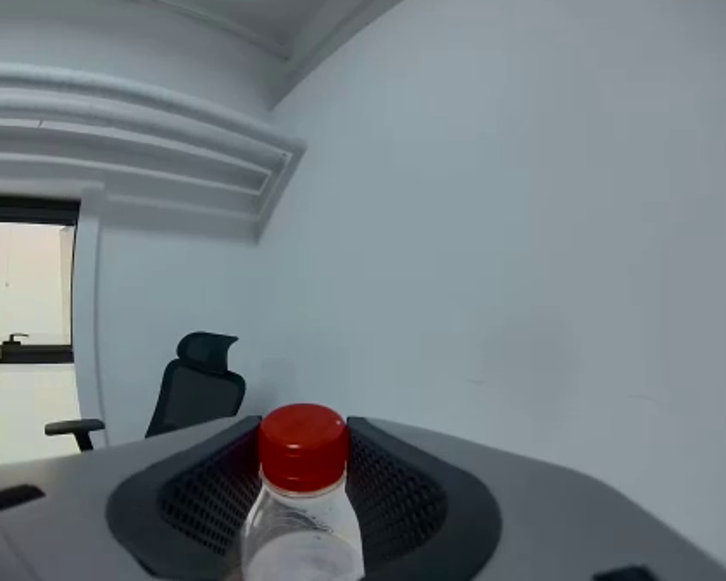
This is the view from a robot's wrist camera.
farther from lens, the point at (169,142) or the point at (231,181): point at (231,181)
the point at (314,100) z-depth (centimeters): 118
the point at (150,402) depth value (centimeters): 105
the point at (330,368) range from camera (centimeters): 109
